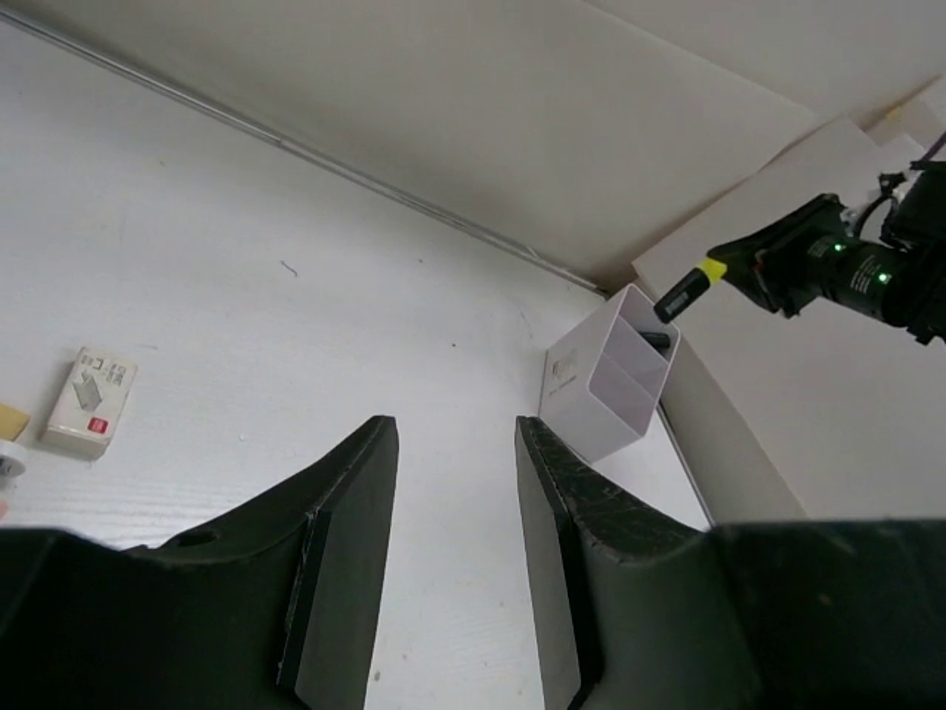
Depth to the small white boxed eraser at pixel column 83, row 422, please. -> approximately 30.3 centimetres
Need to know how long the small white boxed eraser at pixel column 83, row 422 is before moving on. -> approximately 5.9 centimetres
